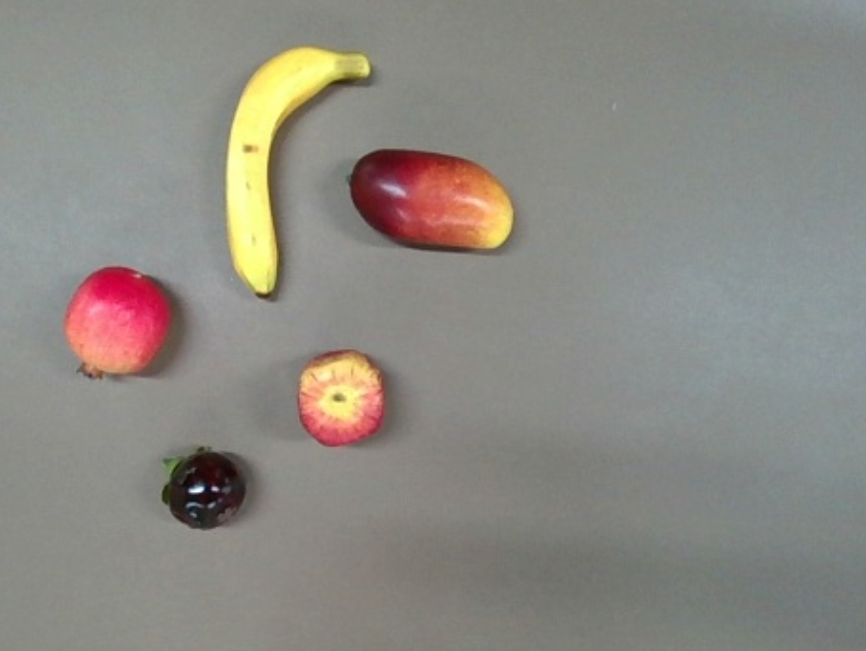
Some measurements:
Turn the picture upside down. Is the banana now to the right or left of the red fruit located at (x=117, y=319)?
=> left
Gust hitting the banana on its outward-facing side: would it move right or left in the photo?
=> right
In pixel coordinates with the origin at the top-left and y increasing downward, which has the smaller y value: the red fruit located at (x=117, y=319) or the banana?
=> the banana
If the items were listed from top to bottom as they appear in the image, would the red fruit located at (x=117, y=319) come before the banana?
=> no
